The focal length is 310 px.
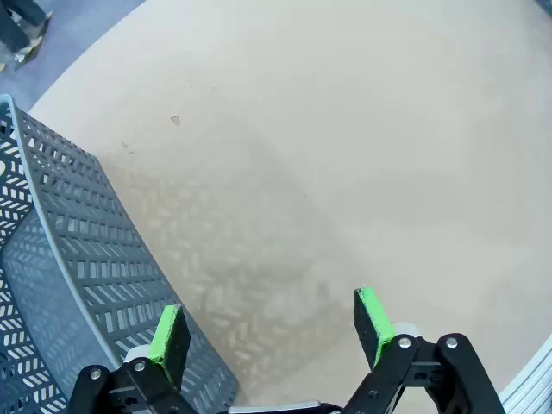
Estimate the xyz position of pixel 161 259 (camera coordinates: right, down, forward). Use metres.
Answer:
(-0.100, 0.042, 0.260)

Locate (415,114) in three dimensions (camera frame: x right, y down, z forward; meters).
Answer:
(0.125, -0.086, 0.251)

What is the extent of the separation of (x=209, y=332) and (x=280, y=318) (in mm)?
63

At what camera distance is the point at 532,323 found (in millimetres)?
212

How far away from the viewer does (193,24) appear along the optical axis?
29.1cm

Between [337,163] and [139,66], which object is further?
[139,66]

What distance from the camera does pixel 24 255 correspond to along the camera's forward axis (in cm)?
27.5

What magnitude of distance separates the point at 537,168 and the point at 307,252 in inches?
9.80

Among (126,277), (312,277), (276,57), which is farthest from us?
(276,57)

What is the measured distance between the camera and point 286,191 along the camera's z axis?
0.837 ft

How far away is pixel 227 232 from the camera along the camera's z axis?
0.841 ft

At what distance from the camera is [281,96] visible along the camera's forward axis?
26.7 centimetres

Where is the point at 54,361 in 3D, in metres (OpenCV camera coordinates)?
(-0.246, 0.168, 0.255)

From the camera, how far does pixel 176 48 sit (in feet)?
0.946

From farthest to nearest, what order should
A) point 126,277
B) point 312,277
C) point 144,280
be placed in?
1. point 312,277
2. point 144,280
3. point 126,277

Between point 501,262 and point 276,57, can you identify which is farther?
point 276,57

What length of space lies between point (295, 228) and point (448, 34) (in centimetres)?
26.2

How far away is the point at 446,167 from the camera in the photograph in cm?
24.2

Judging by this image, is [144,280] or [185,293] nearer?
[144,280]

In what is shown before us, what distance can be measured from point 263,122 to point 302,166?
5.2cm

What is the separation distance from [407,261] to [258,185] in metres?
0.139

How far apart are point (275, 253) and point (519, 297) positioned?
234 mm

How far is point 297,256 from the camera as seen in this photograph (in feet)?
0.812
